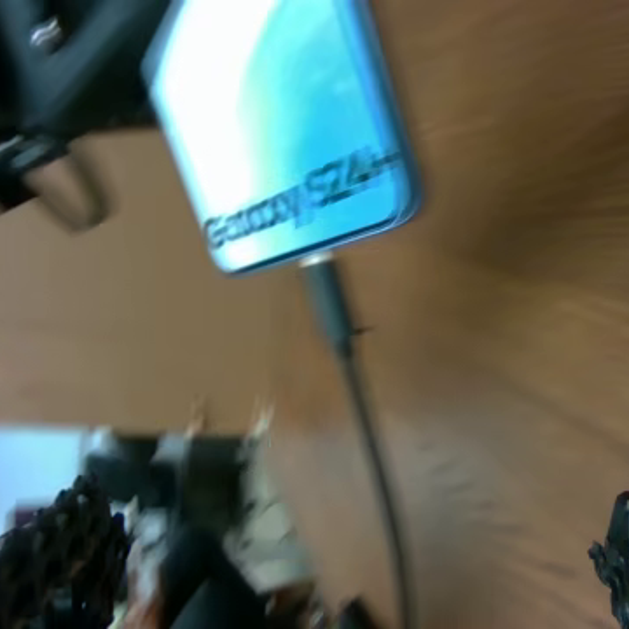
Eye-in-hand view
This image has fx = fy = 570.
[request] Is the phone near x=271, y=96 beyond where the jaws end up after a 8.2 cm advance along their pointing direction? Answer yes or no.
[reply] No.
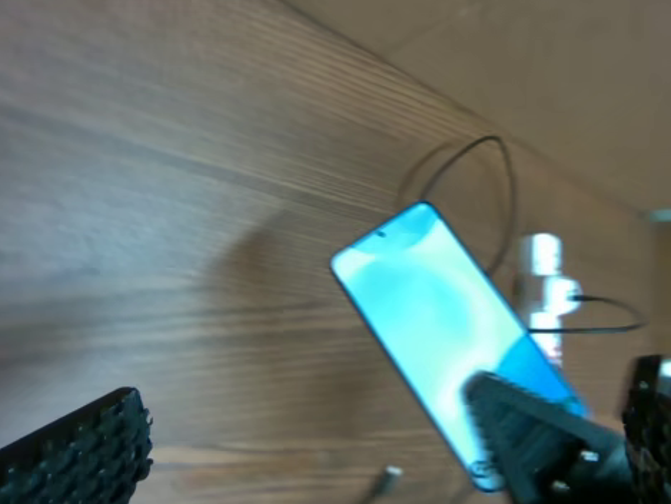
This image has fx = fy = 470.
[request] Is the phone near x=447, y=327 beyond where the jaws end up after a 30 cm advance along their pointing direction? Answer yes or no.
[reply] No.
